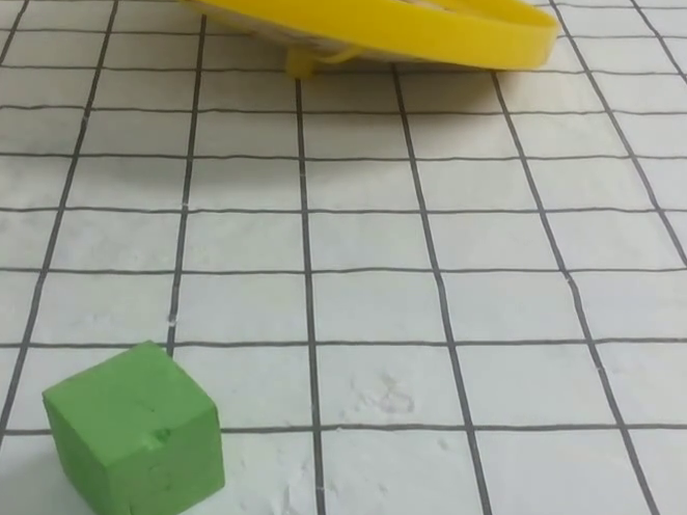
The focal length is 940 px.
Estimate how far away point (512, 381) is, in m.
0.311
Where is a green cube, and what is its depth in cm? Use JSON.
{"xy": [136, 429], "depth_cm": 24.4}
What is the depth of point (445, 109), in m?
0.444
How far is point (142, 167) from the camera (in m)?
0.406
